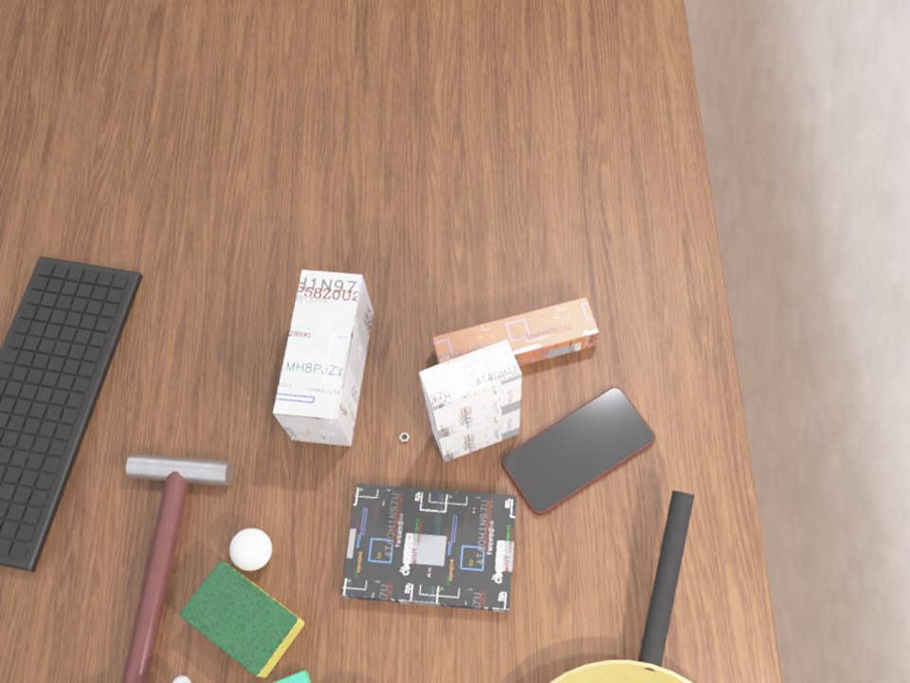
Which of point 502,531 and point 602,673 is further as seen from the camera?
point 502,531

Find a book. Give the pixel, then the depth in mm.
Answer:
(430, 547), 972 mm

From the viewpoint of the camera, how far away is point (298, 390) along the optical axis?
96.3 cm

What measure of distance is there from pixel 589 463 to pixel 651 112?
1.548 feet

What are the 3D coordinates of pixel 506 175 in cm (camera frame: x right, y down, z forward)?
(6.4, -20.7, 116.5)

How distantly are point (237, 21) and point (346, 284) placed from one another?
499 mm

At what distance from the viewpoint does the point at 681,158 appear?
116.2 cm

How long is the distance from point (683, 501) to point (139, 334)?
0.645 m

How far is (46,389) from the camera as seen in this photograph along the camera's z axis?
106.3 centimetres

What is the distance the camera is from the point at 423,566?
0.964 meters

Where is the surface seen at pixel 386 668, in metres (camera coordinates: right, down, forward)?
(-0.069, 0.329, 0.944)

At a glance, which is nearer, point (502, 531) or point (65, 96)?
point (502, 531)

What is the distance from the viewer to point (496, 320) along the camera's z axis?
1.088 m

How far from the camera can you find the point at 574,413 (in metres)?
1.031

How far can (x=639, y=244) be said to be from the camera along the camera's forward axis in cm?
111.8

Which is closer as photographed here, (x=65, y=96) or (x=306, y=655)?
(x=306, y=655)

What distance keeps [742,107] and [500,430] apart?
37.39 inches

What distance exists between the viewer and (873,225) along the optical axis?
1111 mm

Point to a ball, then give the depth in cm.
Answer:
(250, 549), 95.5 cm
